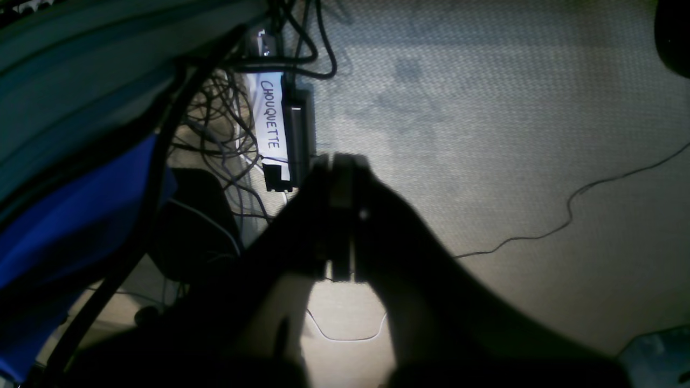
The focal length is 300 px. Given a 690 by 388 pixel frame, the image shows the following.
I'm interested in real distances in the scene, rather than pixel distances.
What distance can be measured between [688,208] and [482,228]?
0.932 ft

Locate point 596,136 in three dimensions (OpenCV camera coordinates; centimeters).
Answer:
(31.6, -7.4, 36.7)

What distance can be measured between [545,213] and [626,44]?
0.748 ft

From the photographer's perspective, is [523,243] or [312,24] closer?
[312,24]

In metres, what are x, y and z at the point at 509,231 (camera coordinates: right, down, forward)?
(0.258, 0.058, 0.460)

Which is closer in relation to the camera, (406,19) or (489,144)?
(406,19)

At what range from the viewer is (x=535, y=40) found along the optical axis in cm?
31.1

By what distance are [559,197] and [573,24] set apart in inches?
8.98

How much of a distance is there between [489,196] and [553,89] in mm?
156

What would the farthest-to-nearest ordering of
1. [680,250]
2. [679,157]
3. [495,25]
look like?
[680,250] > [679,157] > [495,25]

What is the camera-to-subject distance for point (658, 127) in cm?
35.8

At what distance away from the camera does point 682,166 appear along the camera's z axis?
1.251 ft

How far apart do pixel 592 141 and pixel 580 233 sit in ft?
0.513

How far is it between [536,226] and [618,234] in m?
0.124

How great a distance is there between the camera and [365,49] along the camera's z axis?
1.058 feet

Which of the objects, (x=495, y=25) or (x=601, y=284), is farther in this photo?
(x=601, y=284)

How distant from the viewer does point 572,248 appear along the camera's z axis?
1.531 feet

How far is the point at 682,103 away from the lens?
34.2cm

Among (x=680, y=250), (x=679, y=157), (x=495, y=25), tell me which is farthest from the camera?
(x=680, y=250)

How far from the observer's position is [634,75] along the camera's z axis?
0.326 metres

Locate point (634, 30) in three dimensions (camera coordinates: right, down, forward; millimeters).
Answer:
(302, -171, 302)

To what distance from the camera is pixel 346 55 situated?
0.327 m

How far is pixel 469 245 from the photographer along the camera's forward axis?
1.574ft
